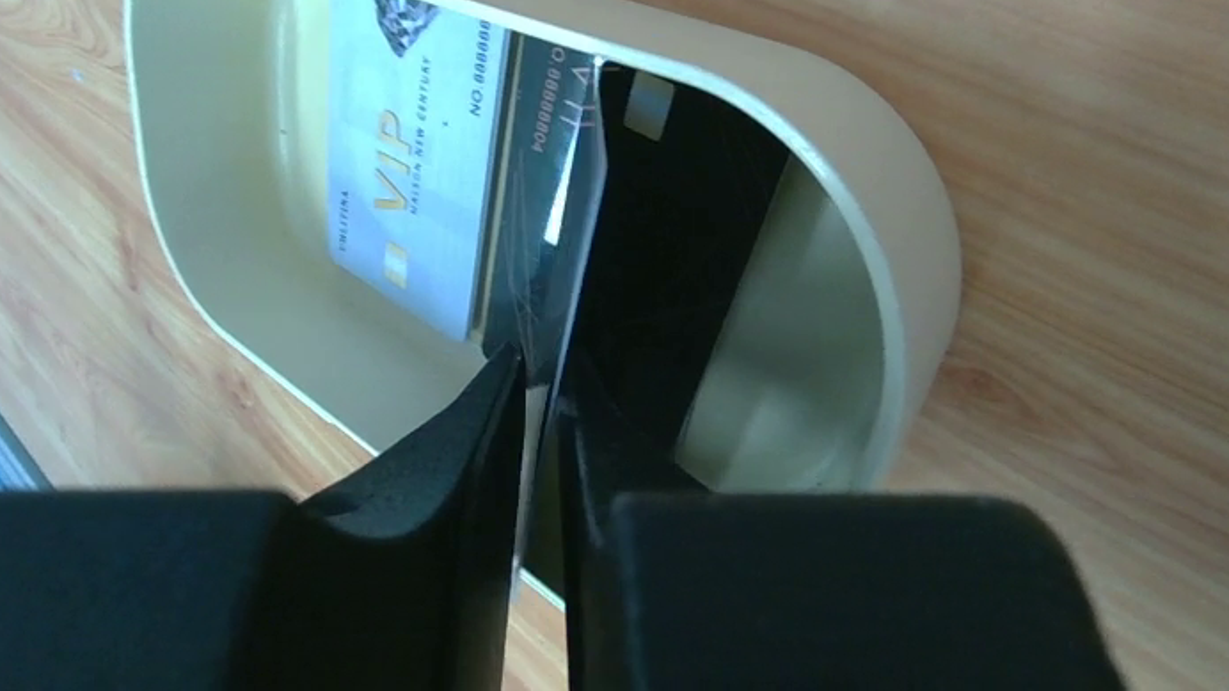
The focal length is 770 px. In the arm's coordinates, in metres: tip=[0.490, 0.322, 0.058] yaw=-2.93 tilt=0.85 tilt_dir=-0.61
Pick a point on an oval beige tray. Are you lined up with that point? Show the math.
Oval beige tray: at (911, 230)
Going straight down, the gripper lands at: (542, 360)
Offset right in the image ~ 0.065 m
Offset up in the image ~ 0.036 m
Image right, in the arm's axes = (cos(yaw), sin(yaw)) = (cos(-2.93), sin(-2.93)) = (-0.978, -0.210)
Image up, in the arm's axes = (-sin(yaw), cos(yaw)) = (0.210, -0.978)
Move = offset right * image right + offset up * image up = 0.065 * (-0.978, -0.210) + 0.036 * (0.210, -0.978) = (-0.056, -0.049) m
Goal = tip + move = (0.490, 0.322) + (-0.056, -0.049) = (0.434, 0.273) m
Length of the move = sqrt((-0.056)**2 + (-0.049)**2) = 0.074 m
Lined up (within 0.02 m)? 0.074 >= 0.02, so no
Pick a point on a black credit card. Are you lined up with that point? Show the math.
Black credit card: at (560, 210)
Going straight down, the gripper lands at: (542, 360)
Offset right in the image ~ 0.002 m
Offset up in the image ~ 0.029 m
Image right, in the arm's axes = (cos(yaw), sin(yaw)) = (cos(-2.93), sin(-2.93)) = (-0.978, -0.210)
Image up, in the arm's axes = (-sin(yaw), cos(yaw)) = (0.210, -0.978)
Move = offset right * image right + offset up * image up = 0.002 * (-0.978, -0.210) + 0.029 * (0.210, -0.978) = (0.004, -0.029) m
Goal = tip + move = (0.490, 0.322) + (0.004, -0.029) = (0.494, 0.293) m
Length of the move = sqrt(0.004**2 + (-0.029)**2) = 0.029 m
Lined up (within 0.02 m)? 0.029 >= 0.02, so no
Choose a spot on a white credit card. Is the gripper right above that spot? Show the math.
White credit card: at (396, 185)
Going straight down, the gripper lands at: (542, 360)
Offset right in the image ~ -0.055 m
Offset up in the image ~ 0.026 m
Image right, in the arm's axes = (cos(yaw), sin(yaw)) = (cos(-2.93), sin(-2.93)) = (-0.978, -0.210)
Image up, in the arm's axes = (-sin(yaw), cos(yaw)) = (0.210, -0.978)
Move = offset right * image right + offset up * image up = -0.055 * (-0.978, -0.210) + 0.026 * (0.210, -0.978) = (0.059, -0.014) m
Goal = tip + move = (0.490, 0.322) + (0.059, -0.014) = (0.549, 0.308) m
Length of the move = sqrt(0.059**2 + (-0.014)**2) = 0.061 m
Lined up (within 0.02 m)? 0.061 >= 0.02, so no
